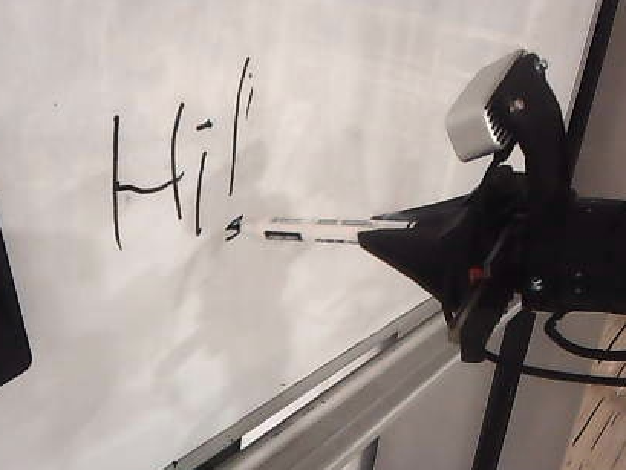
lens-to-point (309, 438) distance: 61.9 cm.
estimated depth of point (541, 427): 130.4 cm.
point (479, 283)–point (104, 184) distance: 20.2 cm.
lens-to-point (283, 262) distance: 54.3 cm.
3D distance between point (202, 193) and point (309, 438): 28.7 cm.
depth gap point (202, 193) vs point (104, 184): 6.7 cm.
point (479, 283) depth (from camera): 34.9 cm.
depth at point (545, 455): 132.0 cm.
